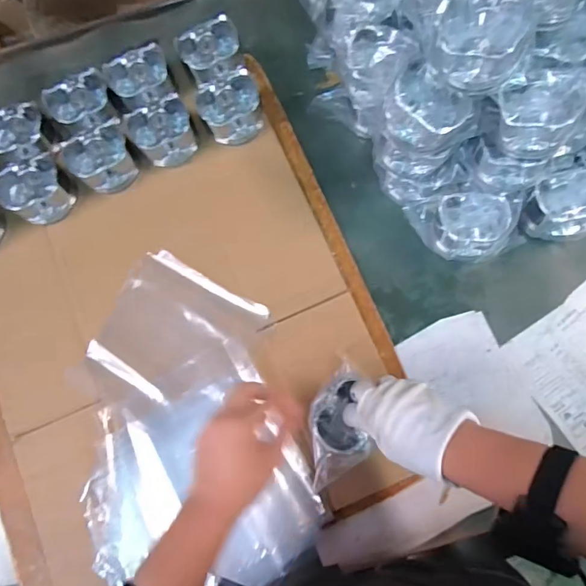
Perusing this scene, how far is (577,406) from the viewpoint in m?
0.482

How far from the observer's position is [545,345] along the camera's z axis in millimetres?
504

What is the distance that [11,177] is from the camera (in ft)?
1.968

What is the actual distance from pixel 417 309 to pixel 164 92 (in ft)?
1.444

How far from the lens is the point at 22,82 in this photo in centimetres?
68.1

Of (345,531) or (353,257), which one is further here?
(353,257)

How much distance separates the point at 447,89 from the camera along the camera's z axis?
18.01 inches

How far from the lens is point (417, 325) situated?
1.754ft

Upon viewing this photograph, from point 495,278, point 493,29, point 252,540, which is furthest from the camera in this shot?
point 495,278

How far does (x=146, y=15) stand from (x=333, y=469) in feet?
2.236

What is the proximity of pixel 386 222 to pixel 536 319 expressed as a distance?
0.222m

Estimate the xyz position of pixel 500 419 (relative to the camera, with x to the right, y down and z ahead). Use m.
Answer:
(0.249, 0.152, 0.492)

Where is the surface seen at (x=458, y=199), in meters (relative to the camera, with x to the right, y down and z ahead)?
(0.204, -0.111, 0.530)

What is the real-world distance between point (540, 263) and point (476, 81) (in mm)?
234

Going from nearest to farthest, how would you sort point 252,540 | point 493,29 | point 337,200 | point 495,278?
point 493,29
point 252,540
point 495,278
point 337,200

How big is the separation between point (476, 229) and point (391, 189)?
4.71 inches

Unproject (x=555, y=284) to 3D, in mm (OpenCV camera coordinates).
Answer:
(327, -8, 524)

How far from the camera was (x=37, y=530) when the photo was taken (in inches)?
20.16

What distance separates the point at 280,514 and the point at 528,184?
47.5 centimetres

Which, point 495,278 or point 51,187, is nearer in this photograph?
point 495,278

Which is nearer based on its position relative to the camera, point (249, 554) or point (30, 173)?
point (249, 554)

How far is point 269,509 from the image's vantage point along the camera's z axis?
474mm

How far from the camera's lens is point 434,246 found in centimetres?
54.8
